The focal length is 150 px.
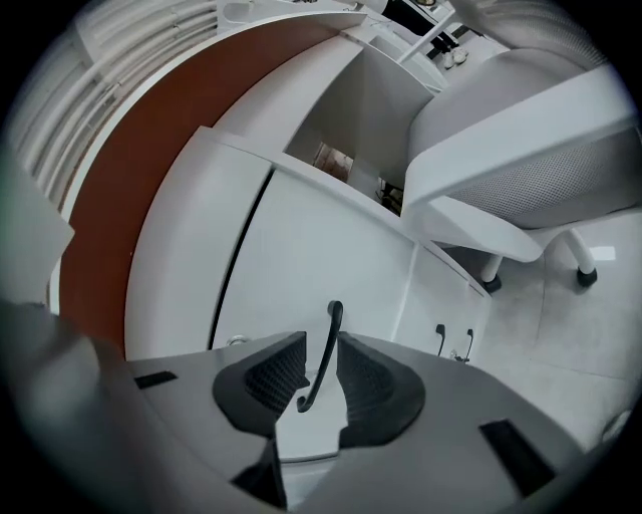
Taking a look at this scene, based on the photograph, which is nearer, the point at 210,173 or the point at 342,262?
the point at 210,173

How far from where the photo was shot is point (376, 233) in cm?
14.0

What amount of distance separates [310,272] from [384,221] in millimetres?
86

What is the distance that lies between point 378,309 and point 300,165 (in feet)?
0.489

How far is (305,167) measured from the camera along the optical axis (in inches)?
4.38

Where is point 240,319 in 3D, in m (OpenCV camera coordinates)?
(-0.058, 0.045, 0.096)

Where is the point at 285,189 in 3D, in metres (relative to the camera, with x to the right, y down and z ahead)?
(-0.028, -0.052, 0.109)

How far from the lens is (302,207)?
0.114 m

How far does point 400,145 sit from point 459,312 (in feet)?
1.923

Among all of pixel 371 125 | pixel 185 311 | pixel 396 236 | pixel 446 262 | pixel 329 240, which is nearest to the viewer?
pixel 185 311

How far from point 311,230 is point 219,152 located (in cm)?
9.2

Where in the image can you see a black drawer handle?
[327,340]

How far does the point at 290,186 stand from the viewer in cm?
11.0

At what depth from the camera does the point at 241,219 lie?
9.3cm

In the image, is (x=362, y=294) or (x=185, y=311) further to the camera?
(x=362, y=294)

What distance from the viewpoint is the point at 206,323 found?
0.081 meters

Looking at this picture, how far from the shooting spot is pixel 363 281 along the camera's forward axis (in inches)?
5.30

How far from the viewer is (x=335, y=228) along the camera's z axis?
125mm
